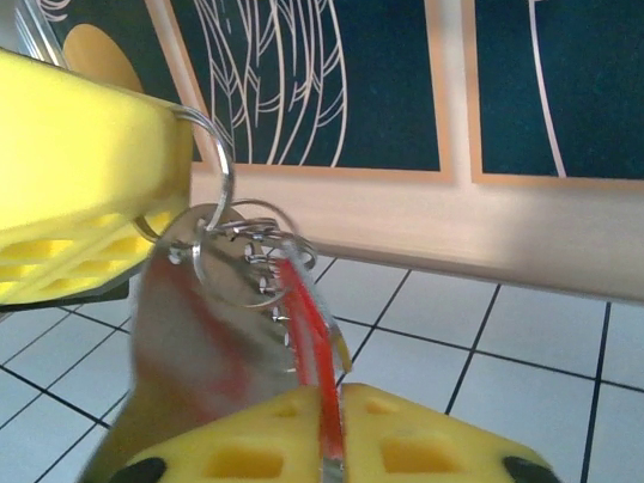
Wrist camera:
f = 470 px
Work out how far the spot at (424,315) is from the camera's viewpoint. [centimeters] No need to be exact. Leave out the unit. 48
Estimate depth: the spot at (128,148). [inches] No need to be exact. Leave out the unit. 3
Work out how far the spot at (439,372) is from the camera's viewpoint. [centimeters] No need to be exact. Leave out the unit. 42
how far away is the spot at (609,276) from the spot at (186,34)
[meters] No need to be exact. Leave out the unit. 0.54
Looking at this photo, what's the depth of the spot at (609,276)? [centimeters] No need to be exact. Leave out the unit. 46
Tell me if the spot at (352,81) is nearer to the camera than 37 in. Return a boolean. True
